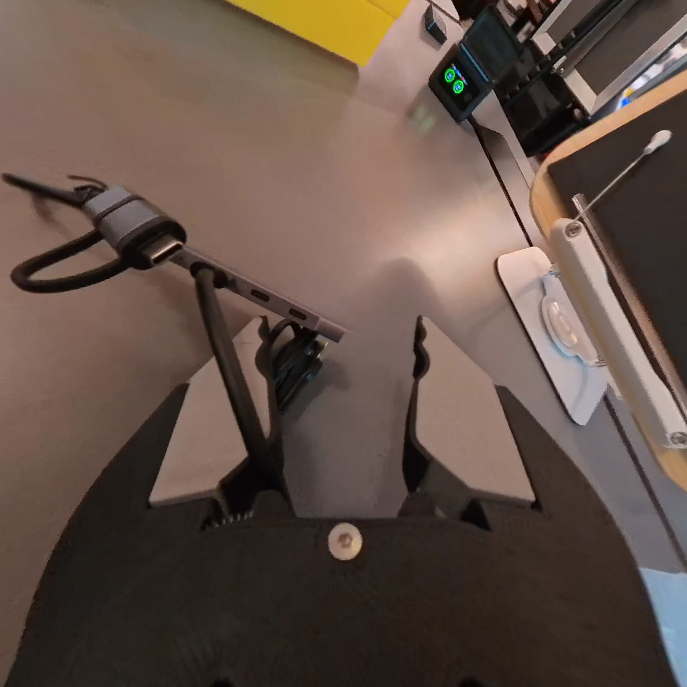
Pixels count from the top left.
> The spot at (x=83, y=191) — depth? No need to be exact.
0.14 metres
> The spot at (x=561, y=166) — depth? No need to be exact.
0.26 metres
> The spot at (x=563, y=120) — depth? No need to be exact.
1.66 metres
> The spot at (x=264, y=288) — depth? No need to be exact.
0.12 metres
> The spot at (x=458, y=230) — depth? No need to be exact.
0.33 metres
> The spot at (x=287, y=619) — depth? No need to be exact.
0.04 metres
